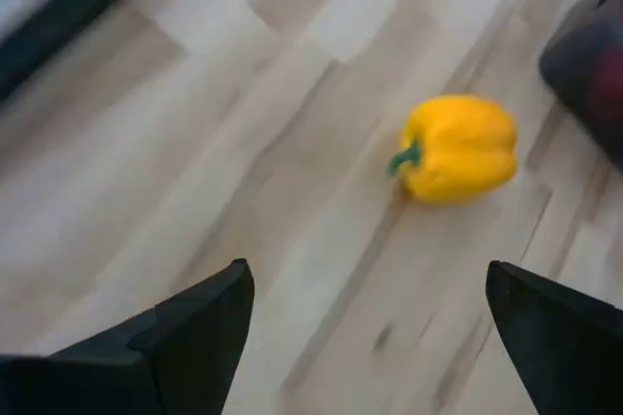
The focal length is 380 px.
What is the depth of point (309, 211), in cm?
26.5
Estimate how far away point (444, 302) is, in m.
0.30
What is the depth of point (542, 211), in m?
0.34
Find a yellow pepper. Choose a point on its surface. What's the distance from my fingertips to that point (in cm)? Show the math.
Where the fingertips would meet: pixel (373, 277), depth ≈ 11.0 cm
Yellow pepper: pixel (455, 161), depth ≈ 24.0 cm
Forward = object depth - fingertip depth = 24.0 - 11.0 = 13.0 cm
Right of the fingertips ≈ 6.5 cm
Down from the fingertips ≈ -5.1 cm
Total distance = √(forward² + right² + down²) = √(13.0² + 6.5² + (-5.1)²) = 15.4 cm
